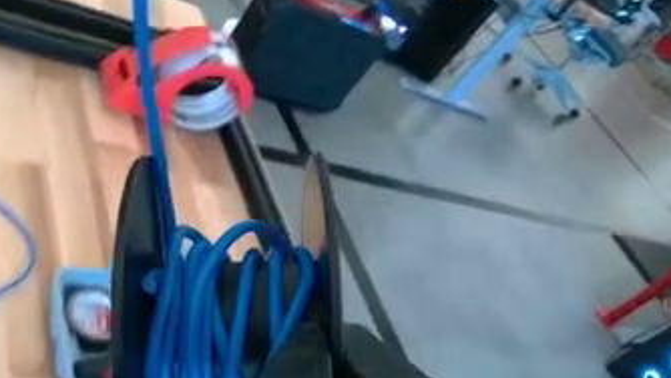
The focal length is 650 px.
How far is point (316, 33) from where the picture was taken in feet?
7.887

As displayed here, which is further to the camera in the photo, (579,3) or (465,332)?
(579,3)

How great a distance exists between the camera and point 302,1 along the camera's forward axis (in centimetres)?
230.2

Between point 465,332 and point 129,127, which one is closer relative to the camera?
point 129,127

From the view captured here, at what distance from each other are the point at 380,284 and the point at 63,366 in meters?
1.805

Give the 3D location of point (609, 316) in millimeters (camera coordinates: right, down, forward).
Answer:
(1183, 561, 2890)

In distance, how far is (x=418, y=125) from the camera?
323.4 cm

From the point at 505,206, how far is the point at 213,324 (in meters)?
3.150

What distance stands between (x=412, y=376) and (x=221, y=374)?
54mm

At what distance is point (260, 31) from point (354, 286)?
0.963 meters

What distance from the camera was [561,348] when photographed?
2.540 meters

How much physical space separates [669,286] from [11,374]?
3.021 meters

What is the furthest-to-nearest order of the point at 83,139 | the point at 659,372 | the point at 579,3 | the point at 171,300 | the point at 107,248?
the point at 579,3, the point at 659,372, the point at 83,139, the point at 107,248, the point at 171,300

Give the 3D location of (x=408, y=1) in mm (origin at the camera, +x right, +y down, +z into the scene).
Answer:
(376, -993, 3566)

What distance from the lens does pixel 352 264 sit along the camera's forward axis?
2.112 metres

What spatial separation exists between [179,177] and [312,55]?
1971mm

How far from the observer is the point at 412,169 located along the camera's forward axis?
2861 millimetres

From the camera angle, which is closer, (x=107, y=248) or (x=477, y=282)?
(x=107, y=248)

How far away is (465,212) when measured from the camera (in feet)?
9.431

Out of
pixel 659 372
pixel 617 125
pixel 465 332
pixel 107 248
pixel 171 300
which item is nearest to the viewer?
pixel 171 300

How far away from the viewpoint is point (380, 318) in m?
2.000

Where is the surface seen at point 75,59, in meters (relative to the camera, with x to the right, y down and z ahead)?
(-0.247, -0.123, 0.596)

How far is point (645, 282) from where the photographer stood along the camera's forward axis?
11.678 ft
